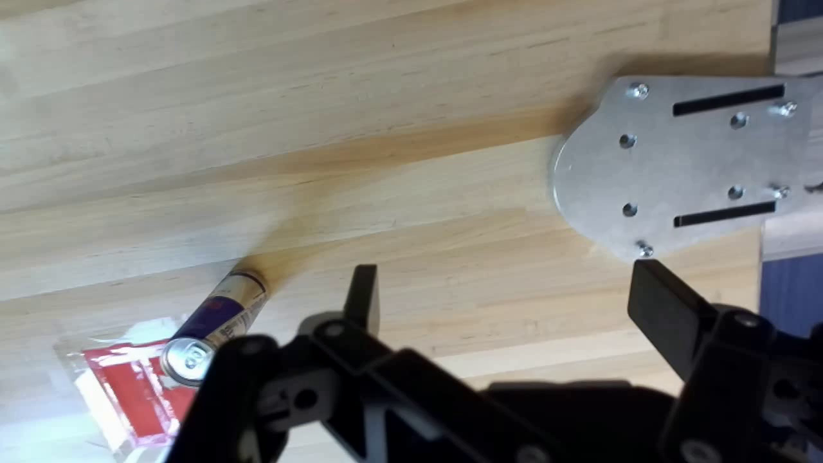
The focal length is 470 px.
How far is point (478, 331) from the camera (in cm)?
53.8
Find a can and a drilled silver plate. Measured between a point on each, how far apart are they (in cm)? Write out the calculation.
Can: pixel (224, 316), depth ~ 43.5 cm
Drilled silver plate: pixel (696, 156), depth ~ 44.4 cm
Difference across the image ~ 46.7 cm
Depth difference = 44.4 - 43.5 = 0.9 cm
Straight-line distance = sqrt(difference across the image**2 + depth difference**2) = sqrt(46.7**2 + 0.9**2) = 46.7 cm
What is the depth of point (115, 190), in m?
0.493
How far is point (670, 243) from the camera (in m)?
0.476
